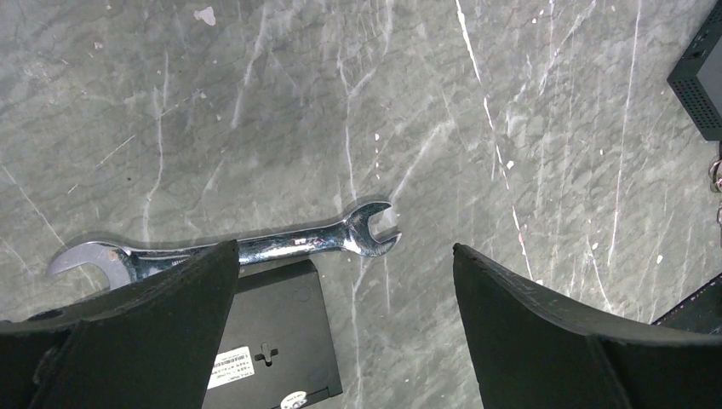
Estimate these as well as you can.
How far are the pincers' tips from the wrench? My estimate: 0.161 metres.
